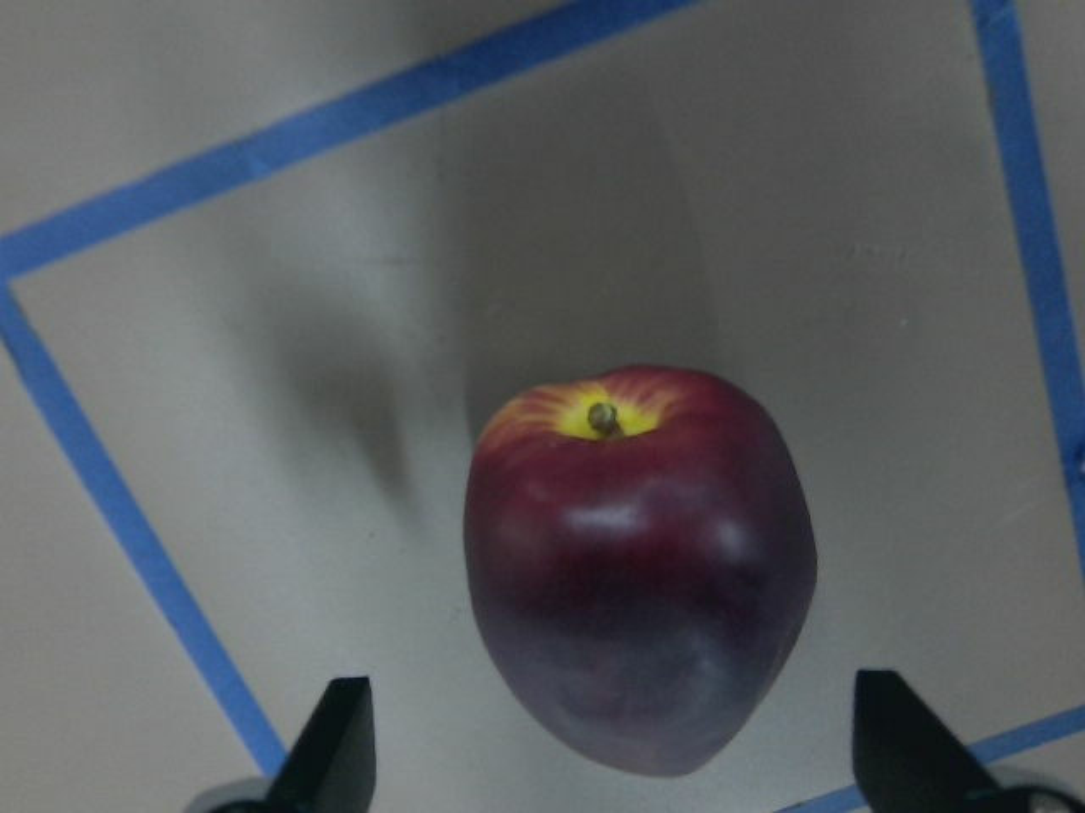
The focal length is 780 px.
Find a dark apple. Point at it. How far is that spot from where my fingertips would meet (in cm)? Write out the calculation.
Where the fingertips would meet: pixel (607, 690), depth ≈ 16.0 cm
Dark apple: pixel (638, 537), depth ≈ 15.4 cm
Forward = object depth - fingertip depth = 15.4 - 16.0 = -0.6 cm
Right of the fingertips ≈ 0.5 cm
Down from the fingertips ≈ -3.2 cm
Total distance = sqrt(forward^2 + right^2 + down^2) = sqrt((-0.6)^2 + 0.5^2 + (-3.2)^2) = 3.3 cm
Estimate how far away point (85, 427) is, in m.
0.176
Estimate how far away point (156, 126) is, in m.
0.155
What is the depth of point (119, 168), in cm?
15.7
